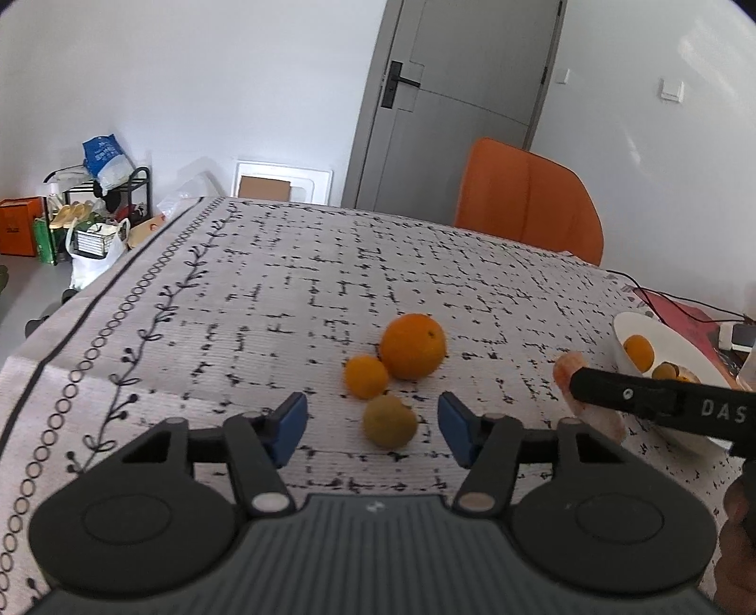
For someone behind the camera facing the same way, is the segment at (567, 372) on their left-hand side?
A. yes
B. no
B

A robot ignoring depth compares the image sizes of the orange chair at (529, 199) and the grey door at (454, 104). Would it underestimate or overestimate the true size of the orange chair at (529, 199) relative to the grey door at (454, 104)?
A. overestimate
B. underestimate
A

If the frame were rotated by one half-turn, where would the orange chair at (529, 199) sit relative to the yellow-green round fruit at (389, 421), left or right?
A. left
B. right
A

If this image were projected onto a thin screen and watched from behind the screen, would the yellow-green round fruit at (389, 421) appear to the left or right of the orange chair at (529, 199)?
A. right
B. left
A

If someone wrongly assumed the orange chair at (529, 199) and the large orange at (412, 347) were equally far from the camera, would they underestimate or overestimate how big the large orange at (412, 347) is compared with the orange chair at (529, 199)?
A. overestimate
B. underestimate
A

